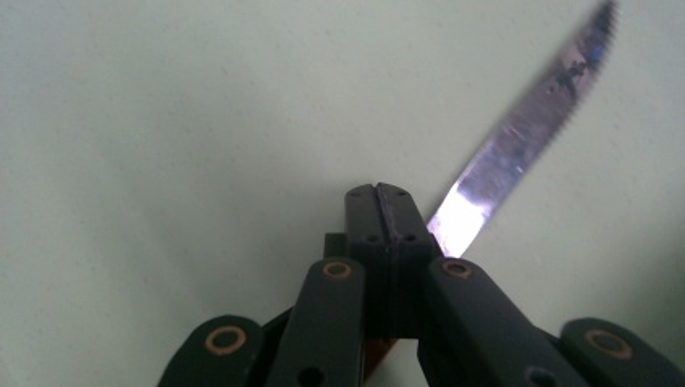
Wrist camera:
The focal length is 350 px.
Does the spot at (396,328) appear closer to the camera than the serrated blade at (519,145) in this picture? yes
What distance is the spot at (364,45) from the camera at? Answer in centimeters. That's 11.4 cm.
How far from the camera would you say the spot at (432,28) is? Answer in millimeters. The camera is 112 mm from the spot at (432,28).
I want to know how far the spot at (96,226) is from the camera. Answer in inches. Its depth is about 4.6 in.
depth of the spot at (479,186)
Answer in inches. Maybe 4.3 in.
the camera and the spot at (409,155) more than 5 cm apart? yes
